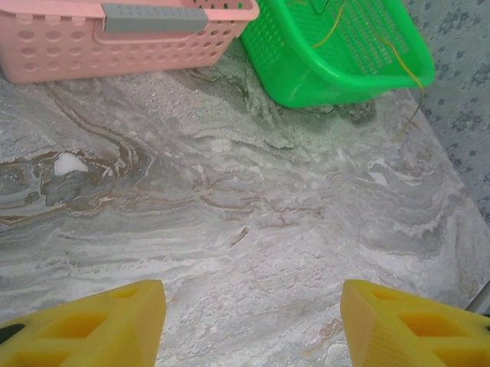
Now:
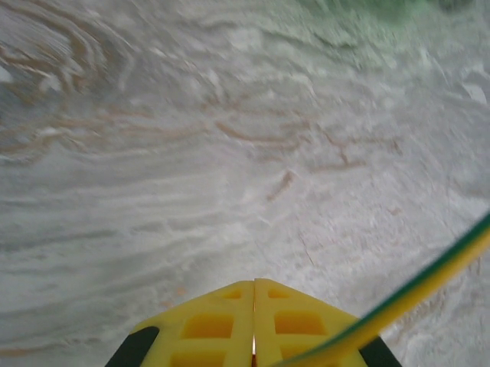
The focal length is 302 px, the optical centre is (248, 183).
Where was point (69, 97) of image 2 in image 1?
[117, 180]
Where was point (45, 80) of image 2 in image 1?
[105, 170]
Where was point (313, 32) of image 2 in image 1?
[264, 140]
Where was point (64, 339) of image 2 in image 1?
hidden
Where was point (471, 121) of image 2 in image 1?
[375, 197]
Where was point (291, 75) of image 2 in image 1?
[248, 167]
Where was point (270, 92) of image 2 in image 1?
[235, 177]
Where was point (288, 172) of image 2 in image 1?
[245, 228]
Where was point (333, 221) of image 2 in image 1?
[274, 260]
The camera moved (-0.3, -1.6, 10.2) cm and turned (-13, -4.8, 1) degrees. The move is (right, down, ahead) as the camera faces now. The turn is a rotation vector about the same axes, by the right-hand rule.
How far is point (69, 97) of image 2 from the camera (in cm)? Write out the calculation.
Match in image 1: (117, 180)
Lens distortion: small
With the camera's turn undone = (117, 180) rotated by (13, 4.8, -1) degrees = (142, 113)
Parallax in x = 142 - 69 = 73 px
Pixels from centre = 142 - 248 = -106 px
Depth = (focal length · move right - pixels from centre · move ahead) / parallax = (302 · (-0.3) - (-106) · 10.2) / 73 = (-90.6 - (-1081.2)) / 73 = 990.6 / 73 = 13.6 cm
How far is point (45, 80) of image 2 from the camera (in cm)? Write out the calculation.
Match in image 1: (105, 170)
Lens distortion: small
With the camera's turn undone = (105, 170) rotated by (13, 4.8, -1) degrees = (130, 103)
Parallax in x = 130 - 45 = 85 px
Pixels from centre = 130 - 248 = -118 px
Depth = (focal length · move right - pixels from centre · move ahead) / parallax = (302 · (-0.3) - (-118) · 10.2) / 85 = (-90.6 - (-1203.6)) / 85 = 1113 / 85 = 13.1 cm
